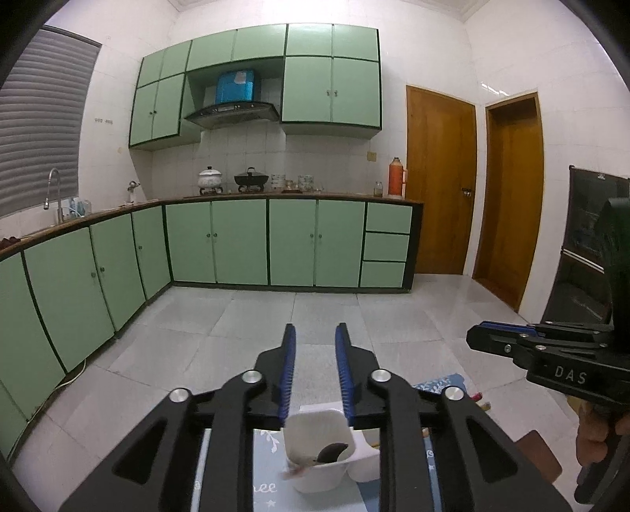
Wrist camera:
Is point (258, 252) in front of point (463, 273), as seen from the camera? Yes or no? yes
So how far away from us is point (268, 289) in this picture (feet)? 6.5 ft
Determine the distance from point (463, 273) to point (258, 252). Give it in feet. 7.6 ft
distance from point (268, 289) to point (411, 121) (feet)? 7.0 ft
Which would the camera see as farther away: point (399, 76) or point (254, 421)? point (399, 76)
Which is the more faraway one, point (283, 316) or point (411, 121)? point (411, 121)
I need the actual distance from point (399, 76) to point (283, 316), not the on-screen one. Give it in feet. 8.4 ft
